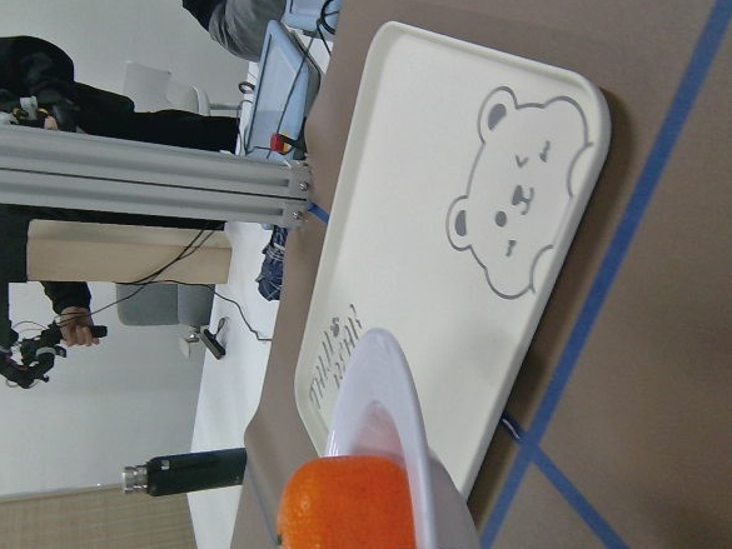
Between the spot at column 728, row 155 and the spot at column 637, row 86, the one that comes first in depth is the spot at column 728, row 155.
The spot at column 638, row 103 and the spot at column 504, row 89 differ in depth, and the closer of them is the spot at column 638, row 103.
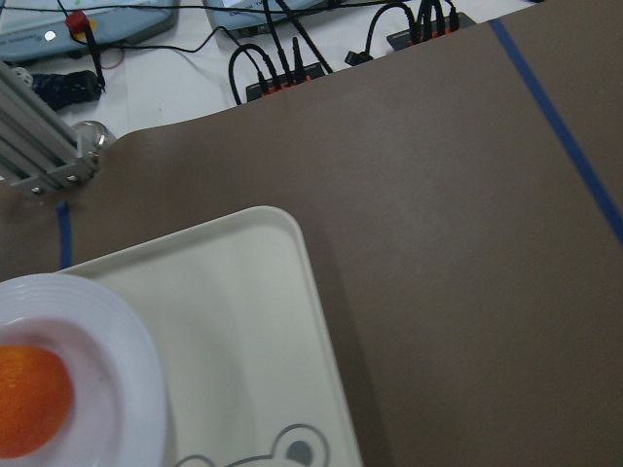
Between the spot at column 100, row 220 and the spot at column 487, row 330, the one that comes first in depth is the spot at column 487, row 330.
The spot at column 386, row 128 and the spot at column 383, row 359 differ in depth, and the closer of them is the spot at column 383, row 359.
